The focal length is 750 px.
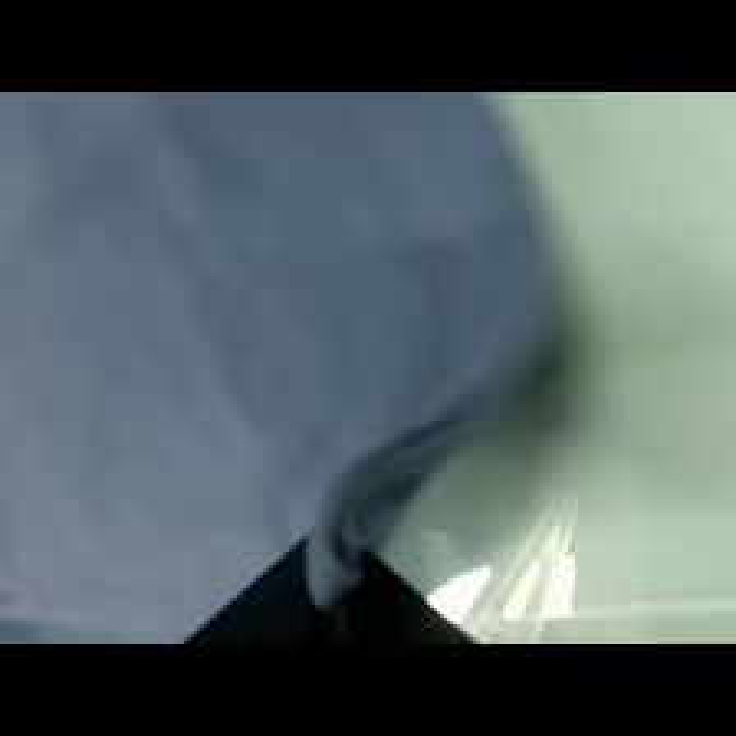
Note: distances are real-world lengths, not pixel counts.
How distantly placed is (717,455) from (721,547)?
0.023 metres

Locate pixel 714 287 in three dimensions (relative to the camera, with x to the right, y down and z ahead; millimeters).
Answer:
(71, -22, 135)

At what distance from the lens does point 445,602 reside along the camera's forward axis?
21.5cm

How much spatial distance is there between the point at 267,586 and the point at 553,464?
2.82 inches

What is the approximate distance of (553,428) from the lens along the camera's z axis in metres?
0.170

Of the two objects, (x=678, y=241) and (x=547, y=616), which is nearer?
(x=678, y=241)

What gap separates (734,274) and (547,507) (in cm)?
7.0

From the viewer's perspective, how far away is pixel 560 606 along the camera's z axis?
0.640 ft

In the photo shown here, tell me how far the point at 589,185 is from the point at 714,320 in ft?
0.110

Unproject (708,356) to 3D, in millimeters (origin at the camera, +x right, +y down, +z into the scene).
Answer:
(73, -10, 142)

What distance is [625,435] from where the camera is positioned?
0.526ft

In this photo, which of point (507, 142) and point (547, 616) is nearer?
point (507, 142)

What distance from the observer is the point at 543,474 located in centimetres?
17.7

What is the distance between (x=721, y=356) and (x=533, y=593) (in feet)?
0.273

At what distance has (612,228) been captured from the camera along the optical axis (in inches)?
5.46

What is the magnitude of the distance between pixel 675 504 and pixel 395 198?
3.50 inches

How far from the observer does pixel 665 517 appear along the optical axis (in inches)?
6.50

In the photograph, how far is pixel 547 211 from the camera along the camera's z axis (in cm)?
14.5

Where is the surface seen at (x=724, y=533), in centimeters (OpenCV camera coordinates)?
(8.5, 2.6, 15.9)

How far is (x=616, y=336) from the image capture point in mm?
150
